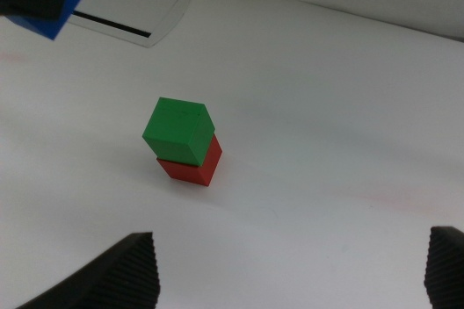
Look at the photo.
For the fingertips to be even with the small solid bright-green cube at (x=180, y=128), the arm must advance 28 centimetres.
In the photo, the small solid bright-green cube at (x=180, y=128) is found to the left of the gripper.
